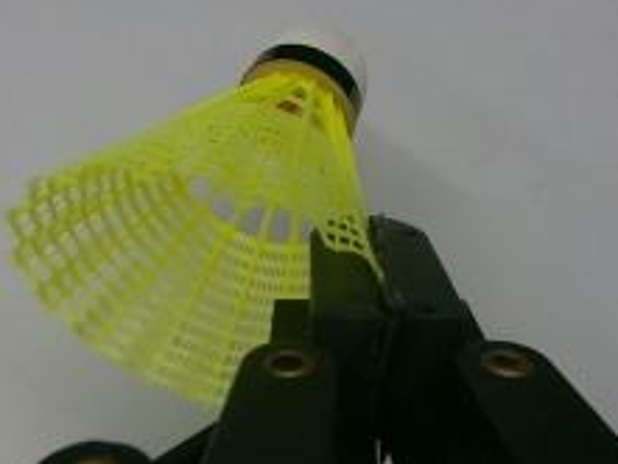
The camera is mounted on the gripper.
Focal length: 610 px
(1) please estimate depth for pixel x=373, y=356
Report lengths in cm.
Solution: Approx. 7.6 cm.
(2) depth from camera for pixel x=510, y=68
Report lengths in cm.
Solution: Approx. 20.9 cm.
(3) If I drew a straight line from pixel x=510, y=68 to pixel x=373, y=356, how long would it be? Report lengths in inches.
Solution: Approx. 6.4 in.
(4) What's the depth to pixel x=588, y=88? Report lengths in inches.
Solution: Approx. 8.1 in.
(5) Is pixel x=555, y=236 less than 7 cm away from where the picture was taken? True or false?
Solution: False.
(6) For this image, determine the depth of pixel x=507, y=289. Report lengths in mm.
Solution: Approx. 170 mm.
